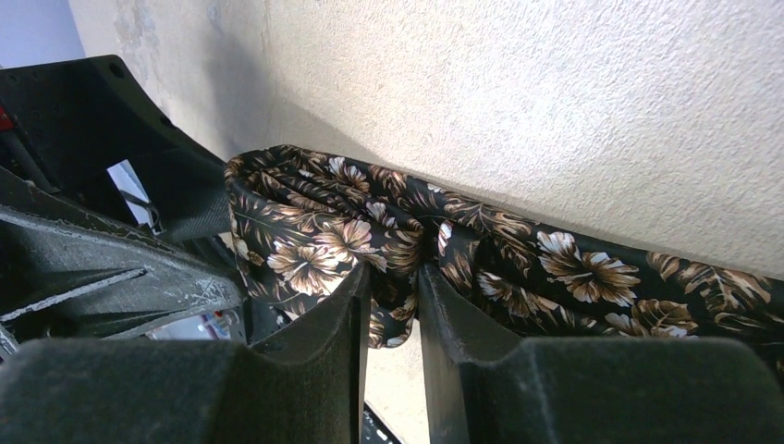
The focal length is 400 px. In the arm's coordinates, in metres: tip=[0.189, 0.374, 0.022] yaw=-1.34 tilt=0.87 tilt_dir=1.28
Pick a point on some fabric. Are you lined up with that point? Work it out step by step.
Fabric: pixel (330, 212)
Where the gripper would land if lowered straight down: (418, 256)
Offset right in the image: about -0.022 m
Offset up in the image: about 0.021 m
Image right, in the arm's axes = (cos(yaw), sin(yaw)) = (cos(-1.34), sin(-1.34)) = (0.229, -0.973)
Image up, in the arm's axes = (-sin(yaw), cos(yaw)) = (0.973, 0.229)
Move = offset right * image right + offset up * image up = -0.022 * (0.229, -0.973) + 0.021 * (0.973, 0.229) = (0.015, 0.026) m
Target = tip + move = (0.189, 0.374) + (0.015, 0.026) = (0.204, 0.400) m
Length of the move = sqrt(0.015^2 + 0.026^2) = 0.030 m
Lined up (within 0.02 m)? 0.030 >= 0.02, so no
